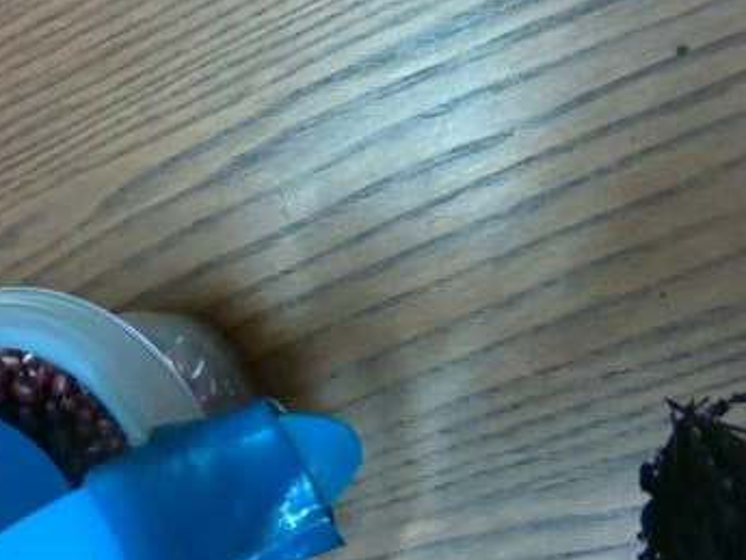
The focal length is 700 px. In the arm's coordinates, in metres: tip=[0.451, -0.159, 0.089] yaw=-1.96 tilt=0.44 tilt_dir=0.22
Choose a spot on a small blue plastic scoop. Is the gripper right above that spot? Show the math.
Small blue plastic scoop: pixel (204, 509)
Spot straight below the gripper: (418, 301)
Gap right in the picture ~ -0.023 m
Gap up in the picture ~ -0.017 m
Picture right, in the arm's axes = (cos(yaw), sin(yaw)) = (cos(-1.96), sin(-1.96)) = (-0.379, -0.925)
Picture up, in the arm's axes = (-sin(yaw), cos(yaw)) = (0.925, -0.379)
Move = gap right * picture right + gap up * picture up = -0.023 * (-0.379, -0.925) + (-0.017) * (0.925, -0.379) = (-0.007, 0.028) m
Goal = tip + move = (0.451, -0.159) + (-0.007, 0.028) = (0.444, -0.131) m
Length of the move = sqrt((-0.007)**2 + 0.028**2) = 0.029 m
Lined up (within 0.02 m)? 0.029 >= 0.02, so no
